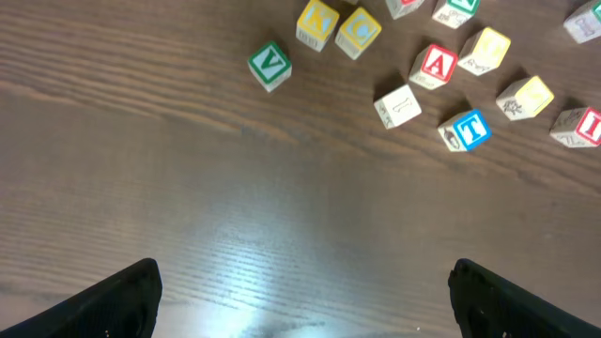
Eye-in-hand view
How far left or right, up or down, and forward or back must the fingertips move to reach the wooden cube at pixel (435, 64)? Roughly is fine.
right 5 inches / up 1 inch / forward 9 inches
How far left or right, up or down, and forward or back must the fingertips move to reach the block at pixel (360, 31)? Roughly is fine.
right 2 inches / up 2 inches / forward 9 inches
